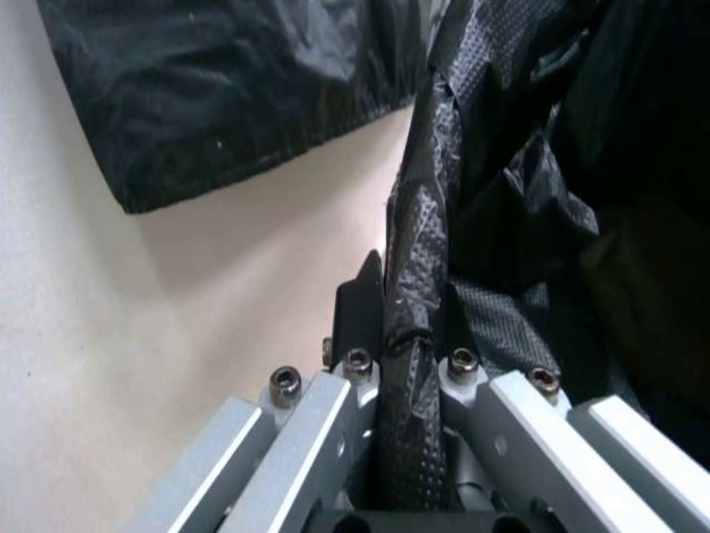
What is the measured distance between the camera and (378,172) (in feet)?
1.251

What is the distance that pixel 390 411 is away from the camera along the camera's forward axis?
0.321 feet

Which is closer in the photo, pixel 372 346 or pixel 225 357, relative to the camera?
pixel 372 346

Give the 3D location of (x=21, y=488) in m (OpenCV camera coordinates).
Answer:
(-0.244, 0.121, 0.261)

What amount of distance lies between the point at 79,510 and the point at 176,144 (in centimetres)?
27.1

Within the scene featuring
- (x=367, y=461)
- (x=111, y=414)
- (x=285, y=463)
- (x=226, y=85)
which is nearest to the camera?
(x=285, y=463)

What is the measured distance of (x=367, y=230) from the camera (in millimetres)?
402

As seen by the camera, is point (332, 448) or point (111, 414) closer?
point (332, 448)

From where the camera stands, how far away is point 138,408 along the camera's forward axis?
29.9 centimetres

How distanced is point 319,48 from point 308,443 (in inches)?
6.91

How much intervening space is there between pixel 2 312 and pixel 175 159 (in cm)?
14.5

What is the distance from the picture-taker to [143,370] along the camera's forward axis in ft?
0.956

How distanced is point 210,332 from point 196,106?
0.615 ft

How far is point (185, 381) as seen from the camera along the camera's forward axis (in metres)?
0.322

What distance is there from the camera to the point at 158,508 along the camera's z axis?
0.066 meters

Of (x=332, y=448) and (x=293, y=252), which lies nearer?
(x=332, y=448)

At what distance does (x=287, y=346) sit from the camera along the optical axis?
0.390 m

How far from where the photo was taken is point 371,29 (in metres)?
0.229

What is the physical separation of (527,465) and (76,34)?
202mm

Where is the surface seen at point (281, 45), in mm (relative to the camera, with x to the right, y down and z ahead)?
(-38, -88, 188)

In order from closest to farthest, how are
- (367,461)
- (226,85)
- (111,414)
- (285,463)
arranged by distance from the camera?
(285,463), (367,461), (226,85), (111,414)

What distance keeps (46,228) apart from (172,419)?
16.5cm

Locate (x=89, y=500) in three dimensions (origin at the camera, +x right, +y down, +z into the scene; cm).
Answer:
(-22.3, 14.6, 29.8)
